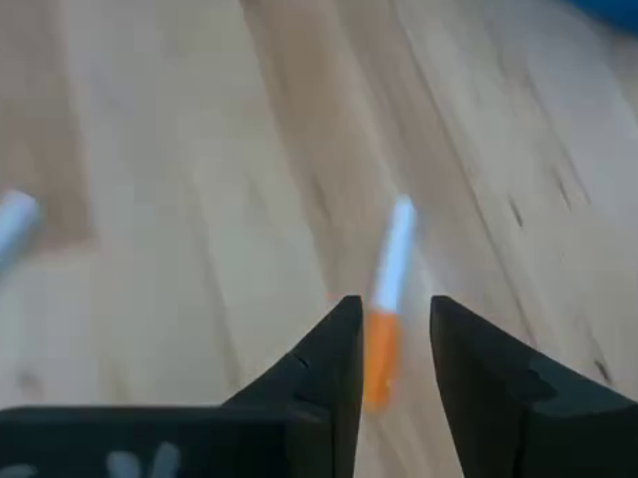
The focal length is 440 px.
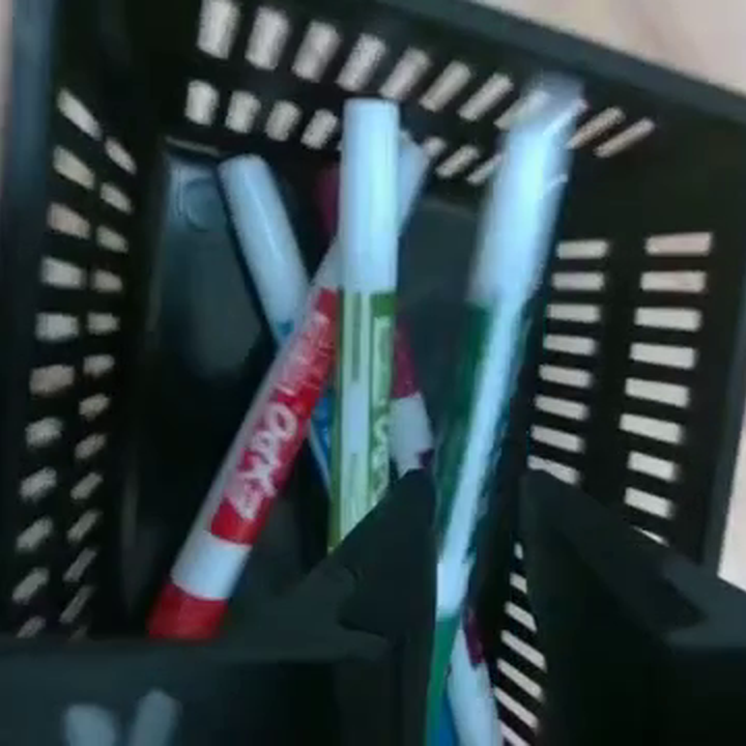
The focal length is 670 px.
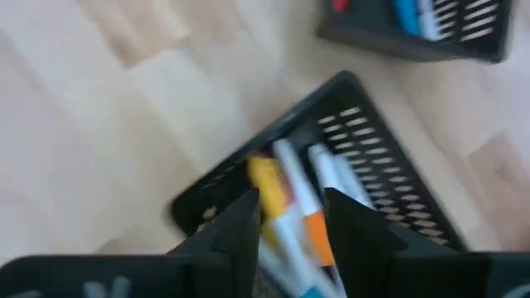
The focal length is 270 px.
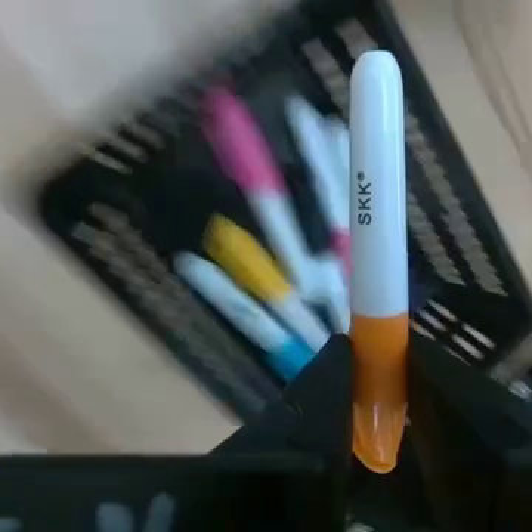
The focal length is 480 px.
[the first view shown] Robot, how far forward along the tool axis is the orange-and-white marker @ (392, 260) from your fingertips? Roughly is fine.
Looks like 7 cm.

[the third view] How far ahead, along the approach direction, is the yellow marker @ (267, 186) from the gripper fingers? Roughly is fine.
3 cm more.

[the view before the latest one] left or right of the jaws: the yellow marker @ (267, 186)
Easy: left.

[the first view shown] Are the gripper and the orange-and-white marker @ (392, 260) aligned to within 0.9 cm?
No

